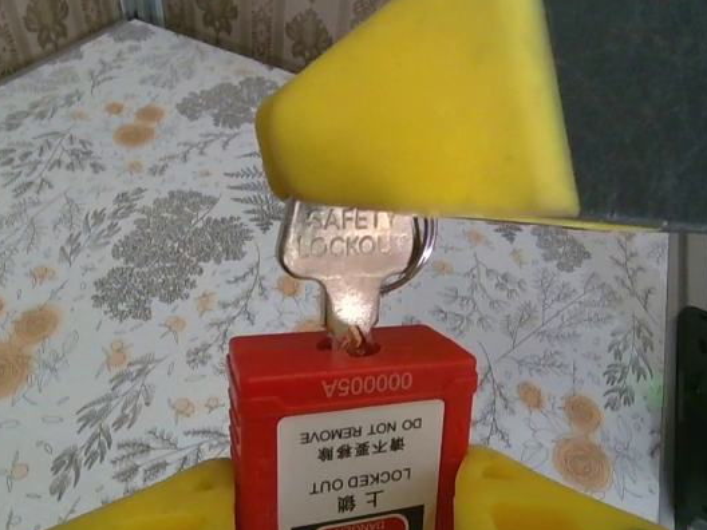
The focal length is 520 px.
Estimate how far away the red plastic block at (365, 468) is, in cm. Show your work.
True span ~ 3.6 cm
Edges: (235, 475), (459, 463)
Span in the image = sqrt((459 - 235)**2 + (475 - 463)**2) = 224 px
Depth = focal length * true span / span in the image = 520 * 3.6 / 224 = 8.4 cm
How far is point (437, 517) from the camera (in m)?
0.08
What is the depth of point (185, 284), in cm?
41.4
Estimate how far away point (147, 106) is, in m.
0.57
